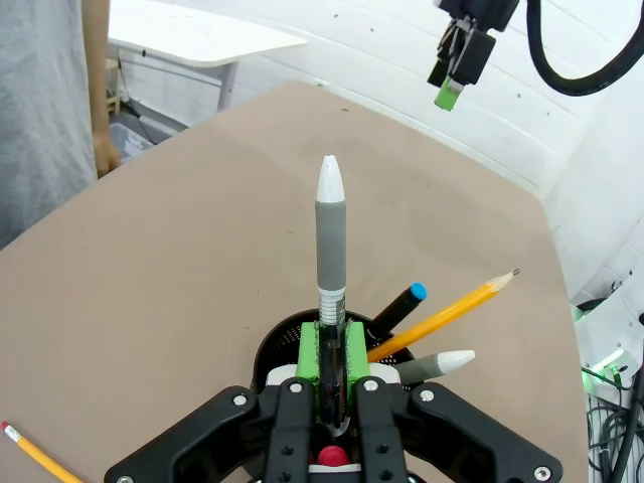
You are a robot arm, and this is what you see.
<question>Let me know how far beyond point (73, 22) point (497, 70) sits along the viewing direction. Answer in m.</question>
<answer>0.965</answer>
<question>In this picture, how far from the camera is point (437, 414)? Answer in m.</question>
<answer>0.090</answer>
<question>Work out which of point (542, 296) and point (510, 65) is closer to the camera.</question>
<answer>point (542, 296)</answer>
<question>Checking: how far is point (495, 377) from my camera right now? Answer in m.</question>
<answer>0.304</answer>
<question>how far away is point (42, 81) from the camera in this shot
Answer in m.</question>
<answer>0.273</answer>
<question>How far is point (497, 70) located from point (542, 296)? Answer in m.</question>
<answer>1.230</answer>
